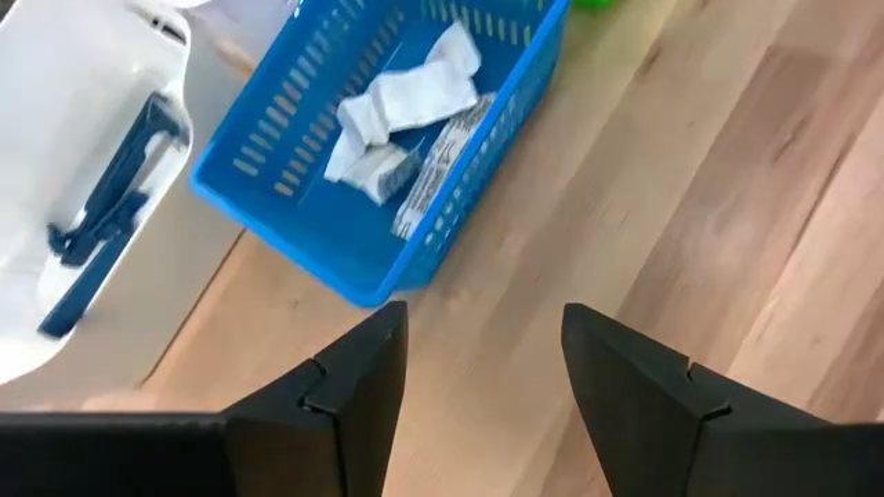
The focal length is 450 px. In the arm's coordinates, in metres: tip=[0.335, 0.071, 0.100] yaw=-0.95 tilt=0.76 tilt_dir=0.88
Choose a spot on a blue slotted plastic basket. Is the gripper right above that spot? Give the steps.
Blue slotted plastic basket: pixel (348, 39)
Going straight down, the gripper lands at: (519, 372)
Gap right in the image ≈ -0.069 m
Gap up in the image ≈ 0.158 m
Image right, in the arm's axes = (cos(yaw), sin(yaw)) = (cos(-0.95), sin(-0.95)) = (0.582, -0.813)
Image up, in the arm's axes = (-sin(yaw), cos(yaw)) = (0.813, 0.582)
Move = gap right × image right + gap up × image up = -0.069 × (0.582, -0.813) + 0.158 × (0.813, 0.582) = (0.088, 0.148) m
Target = tip + move = (0.335, 0.071) + (0.088, 0.148) = (0.423, 0.219) m
Length of the move = √(0.088² + 0.148²) = 0.172 m
Lined up (within 0.02 m)? 0.172 ≥ 0.02, so no
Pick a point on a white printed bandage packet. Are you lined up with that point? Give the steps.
White printed bandage packet: pixel (412, 206)
Going straight down, the gripper lands at: (519, 372)
Gap right in the image ≈ -0.045 m
Gap up in the image ≈ 0.076 m
Image right, in the arm's axes = (cos(yaw), sin(yaw)) = (cos(-0.95), sin(-0.95)) = (0.582, -0.813)
Image up, in the arm's axes = (-sin(yaw), cos(yaw)) = (0.813, 0.582)
Move = gap right × image right + gap up × image up = -0.045 × (0.582, -0.813) + 0.076 × (0.813, 0.582) = (0.036, 0.081) m
Target = tip + move = (0.335, 0.071) + (0.036, 0.081) = (0.371, 0.152) m
Length of the move = √(0.036² + 0.081²) = 0.089 m
Lined up (within 0.02 m)? 0.089 ≥ 0.02, so no
